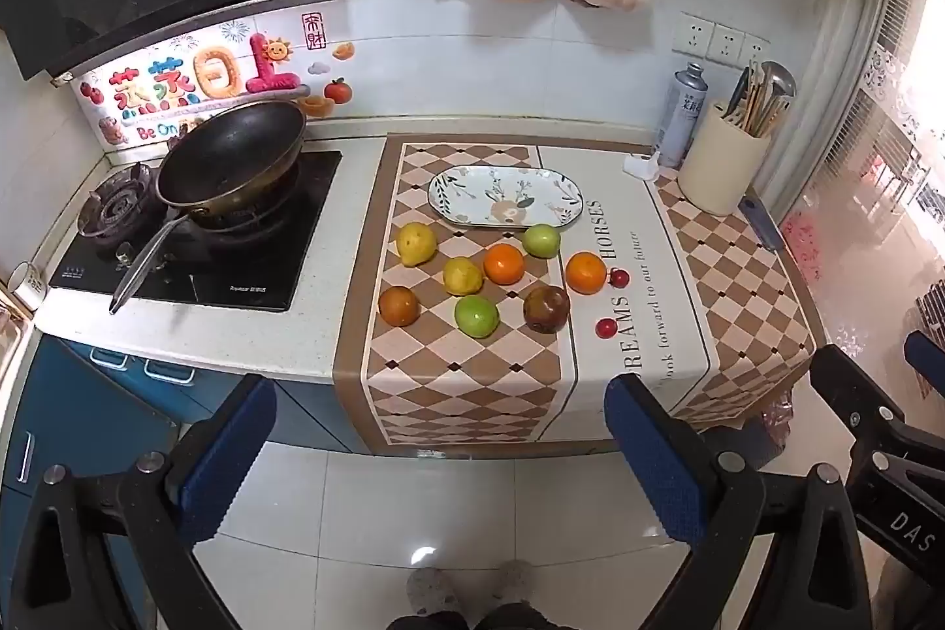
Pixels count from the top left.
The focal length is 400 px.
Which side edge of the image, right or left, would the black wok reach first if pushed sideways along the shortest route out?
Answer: left
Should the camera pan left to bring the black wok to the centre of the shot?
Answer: yes
